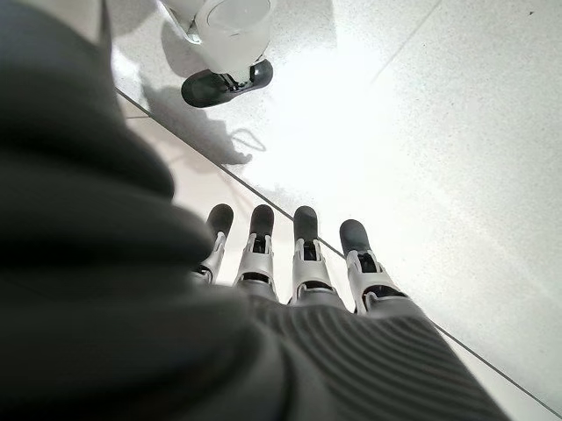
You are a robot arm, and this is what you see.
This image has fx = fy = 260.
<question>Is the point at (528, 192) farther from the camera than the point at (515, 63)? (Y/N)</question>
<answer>Y</answer>
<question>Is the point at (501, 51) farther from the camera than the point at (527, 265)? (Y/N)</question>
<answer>N</answer>
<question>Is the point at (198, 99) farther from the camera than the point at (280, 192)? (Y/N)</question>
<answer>N</answer>
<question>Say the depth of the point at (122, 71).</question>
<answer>0.554 metres</answer>
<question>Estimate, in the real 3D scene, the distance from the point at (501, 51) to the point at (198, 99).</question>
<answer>0.629 metres</answer>
